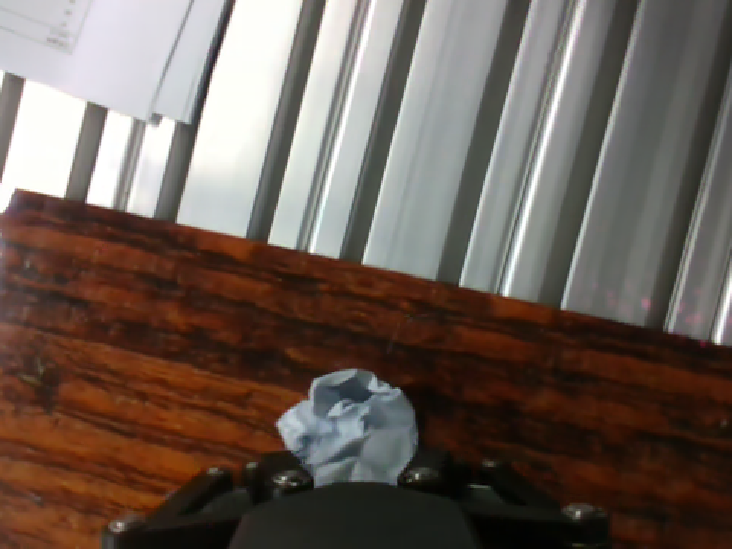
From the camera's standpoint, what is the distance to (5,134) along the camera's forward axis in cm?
29.6

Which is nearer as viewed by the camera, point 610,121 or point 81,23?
point 610,121

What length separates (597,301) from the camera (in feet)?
0.87

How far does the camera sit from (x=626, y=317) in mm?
265

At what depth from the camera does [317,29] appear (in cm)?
28.1

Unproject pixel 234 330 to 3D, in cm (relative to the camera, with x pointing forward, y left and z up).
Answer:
(28.3, 5.4, -2.3)

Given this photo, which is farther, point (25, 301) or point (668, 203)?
point (25, 301)

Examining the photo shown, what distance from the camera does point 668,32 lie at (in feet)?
0.86

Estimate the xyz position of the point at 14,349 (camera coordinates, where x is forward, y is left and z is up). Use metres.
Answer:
(0.294, 0.149, -0.032)

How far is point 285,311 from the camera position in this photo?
0.919 feet

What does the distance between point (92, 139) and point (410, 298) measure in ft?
0.49

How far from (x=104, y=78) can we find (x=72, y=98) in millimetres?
17

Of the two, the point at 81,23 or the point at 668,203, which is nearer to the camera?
the point at 668,203

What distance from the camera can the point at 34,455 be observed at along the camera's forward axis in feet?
0.96

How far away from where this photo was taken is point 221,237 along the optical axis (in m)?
0.28

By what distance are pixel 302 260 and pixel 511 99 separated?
0.343 ft

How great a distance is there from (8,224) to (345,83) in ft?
0.51

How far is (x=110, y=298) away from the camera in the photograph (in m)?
0.29

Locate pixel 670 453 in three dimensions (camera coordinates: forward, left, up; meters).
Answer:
(0.262, -0.115, -0.068)

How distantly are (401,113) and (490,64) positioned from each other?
3.9 centimetres
